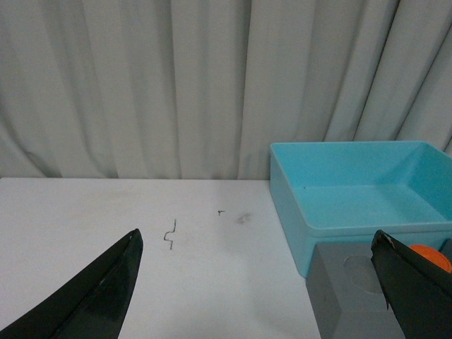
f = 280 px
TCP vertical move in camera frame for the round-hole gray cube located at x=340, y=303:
Down.
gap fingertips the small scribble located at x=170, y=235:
387 millimetres.
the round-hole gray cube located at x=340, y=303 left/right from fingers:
104 millimetres right.
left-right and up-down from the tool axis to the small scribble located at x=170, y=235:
100 millimetres left; 253 millimetres down.
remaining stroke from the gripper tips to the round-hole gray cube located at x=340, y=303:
97 millimetres.
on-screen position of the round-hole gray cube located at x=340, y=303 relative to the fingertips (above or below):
Below.
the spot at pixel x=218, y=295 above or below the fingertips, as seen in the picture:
Below.
